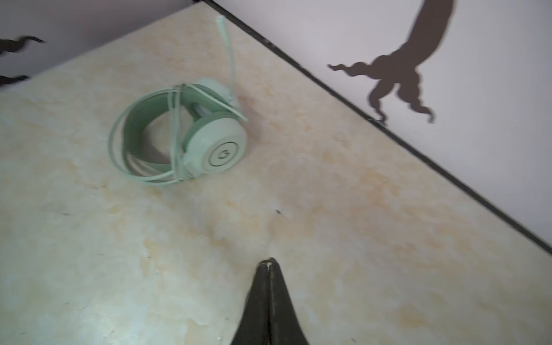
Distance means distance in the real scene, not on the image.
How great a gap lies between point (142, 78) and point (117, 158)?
0.601 ft

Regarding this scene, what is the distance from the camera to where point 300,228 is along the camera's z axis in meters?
0.329

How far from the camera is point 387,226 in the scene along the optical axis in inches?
13.70

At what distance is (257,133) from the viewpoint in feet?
1.304

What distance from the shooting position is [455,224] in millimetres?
364

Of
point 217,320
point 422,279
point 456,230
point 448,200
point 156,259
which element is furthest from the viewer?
point 448,200

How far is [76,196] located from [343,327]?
45.1 cm

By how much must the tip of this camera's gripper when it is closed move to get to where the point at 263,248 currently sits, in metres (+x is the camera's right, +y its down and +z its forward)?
(-0.006, 0.076, 0.215)

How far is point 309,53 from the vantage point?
491 mm

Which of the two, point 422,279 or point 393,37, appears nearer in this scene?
point 422,279

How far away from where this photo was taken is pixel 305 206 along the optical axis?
0.346 meters

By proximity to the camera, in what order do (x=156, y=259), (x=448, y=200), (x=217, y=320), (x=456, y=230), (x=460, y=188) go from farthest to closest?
(x=460, y=188) > (x=448, y=200) > (x=456, y=230) > (x=156, y=259) > (x=217, y=320)

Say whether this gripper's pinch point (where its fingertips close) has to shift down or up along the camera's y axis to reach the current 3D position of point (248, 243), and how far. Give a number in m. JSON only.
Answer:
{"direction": "down", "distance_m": 0.070}

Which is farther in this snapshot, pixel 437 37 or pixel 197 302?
pixel 437 37

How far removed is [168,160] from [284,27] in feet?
1.364

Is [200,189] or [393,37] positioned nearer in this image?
[200,189]

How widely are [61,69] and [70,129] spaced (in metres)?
0.153

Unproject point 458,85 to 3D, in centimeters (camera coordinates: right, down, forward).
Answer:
(34.3, -13.1, 34.7)

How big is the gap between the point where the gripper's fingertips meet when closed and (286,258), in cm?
23.4

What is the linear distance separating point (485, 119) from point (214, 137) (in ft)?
1.569

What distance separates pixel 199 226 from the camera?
31.2 centimetres

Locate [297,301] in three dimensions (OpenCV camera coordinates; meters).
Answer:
(0.044, 0.191, 0.285)

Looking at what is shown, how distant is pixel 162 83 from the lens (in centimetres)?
42.3

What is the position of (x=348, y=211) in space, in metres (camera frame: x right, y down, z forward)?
(0.147, 0.081, 0.351)

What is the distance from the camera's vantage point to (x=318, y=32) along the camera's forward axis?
1.465 ft

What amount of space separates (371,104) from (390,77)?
2.64 inches

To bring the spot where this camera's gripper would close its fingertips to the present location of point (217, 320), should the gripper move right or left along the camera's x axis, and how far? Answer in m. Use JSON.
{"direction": "left", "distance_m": 0.068}
